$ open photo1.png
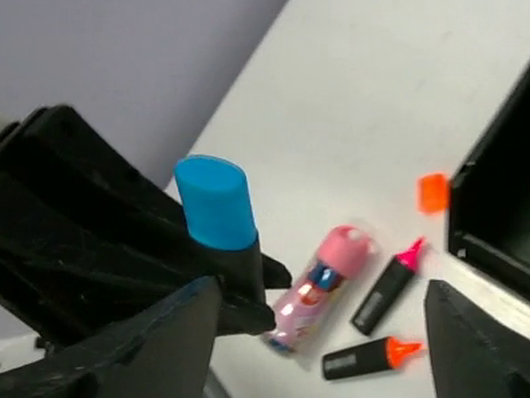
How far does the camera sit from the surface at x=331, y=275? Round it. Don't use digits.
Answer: forty-seven centimetres
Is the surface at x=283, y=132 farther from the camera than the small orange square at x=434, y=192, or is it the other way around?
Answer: the surface at x=283, y=132
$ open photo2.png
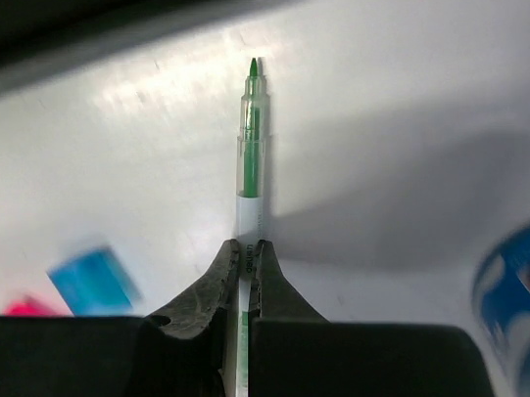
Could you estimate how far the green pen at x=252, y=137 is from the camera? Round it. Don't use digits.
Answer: thirteen centimetres
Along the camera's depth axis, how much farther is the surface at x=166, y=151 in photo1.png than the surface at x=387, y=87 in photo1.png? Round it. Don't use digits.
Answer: twenty-five centimetres
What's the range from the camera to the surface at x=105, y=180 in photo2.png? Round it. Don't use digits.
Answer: fifteen centimetres
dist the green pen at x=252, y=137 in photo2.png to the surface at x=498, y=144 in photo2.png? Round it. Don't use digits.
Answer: eight centimetres
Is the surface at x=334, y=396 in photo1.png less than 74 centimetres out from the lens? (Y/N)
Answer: Y
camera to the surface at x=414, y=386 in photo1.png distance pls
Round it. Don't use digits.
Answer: forty-one centimetres
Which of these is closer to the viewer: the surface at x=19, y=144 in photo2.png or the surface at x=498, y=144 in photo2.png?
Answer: the surface at x=498, y=144 in photo2.png
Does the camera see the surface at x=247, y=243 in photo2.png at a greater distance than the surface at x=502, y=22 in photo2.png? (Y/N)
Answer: Y
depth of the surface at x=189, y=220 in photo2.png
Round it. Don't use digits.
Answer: fifteen centimetres
